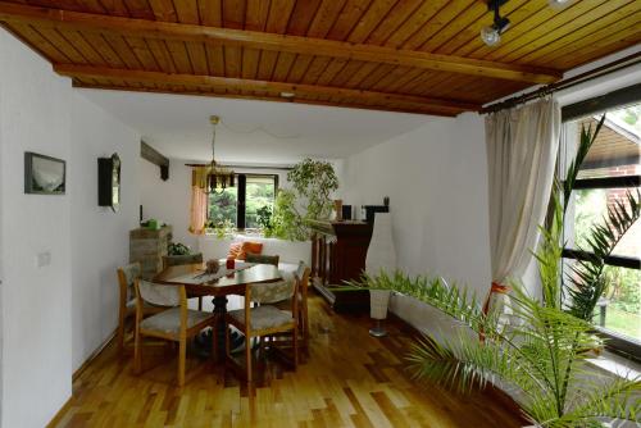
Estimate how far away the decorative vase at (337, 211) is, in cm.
590.2
